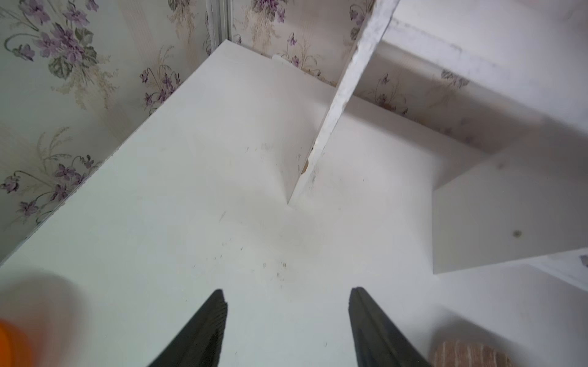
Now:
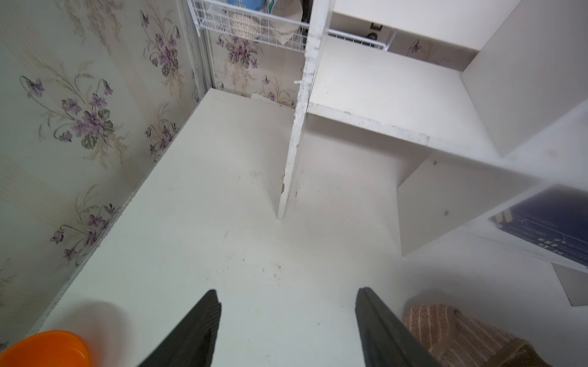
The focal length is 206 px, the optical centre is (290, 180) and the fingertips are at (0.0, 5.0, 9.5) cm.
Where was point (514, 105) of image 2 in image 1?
out of view
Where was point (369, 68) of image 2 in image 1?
[468, 5]
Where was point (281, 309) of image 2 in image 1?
[281, 320]
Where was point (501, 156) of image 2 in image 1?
out of view
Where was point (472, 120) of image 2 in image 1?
out of view
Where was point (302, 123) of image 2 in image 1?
[365, 63]
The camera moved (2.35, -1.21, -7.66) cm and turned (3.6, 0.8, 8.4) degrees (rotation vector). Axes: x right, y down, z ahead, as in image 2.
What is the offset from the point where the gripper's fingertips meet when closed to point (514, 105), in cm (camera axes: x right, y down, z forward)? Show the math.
Match in image 1: out of view, so can't triangulate
Depth ≈ 19.2 cm
Right of the camera ≈ 20.9 cm
Down from the camera ≈ -6.6 cm
From the fingertips = (right, down, depth) − fingertips = (20.9, -6.6, 19.2) − (0.0, 5.0, 9.5) = (20.9, -11.6, 9.7) cm
If I closed now, would that point be between the fingertips? no
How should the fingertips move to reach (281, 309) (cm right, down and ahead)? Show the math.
Match in image 1: (281, 320)
Lens distortion: small
Corrected for the turn = (281, 320) rotated by (-3.6, -0.8, -8.4) degrees = (300, 340)
Parallax in y = 340 − 309 = 31 px
Pixels from centre = 340 − 180 = 160 px
Depth = (focal length × move down − pixels from centre × move ahead) / parallax = (206 × (-1.21) − 160 × (-7.66)) / 31 = (-249.26 − (-1225.6)) / 31 = 976.34 / 31 = 31.5 cm
Right of the camera ≈ -1.4 cm
Down from the camera ≈ 18.4 cm
From the fingertips = (right, down, depth) − fingertips = (-1.4, 18.4, 31.5) − (0.0, 5.0, 9.5) = (-1.4, 13.4, 22.0) cm
If I closed now, would that point be between the fingertips? no
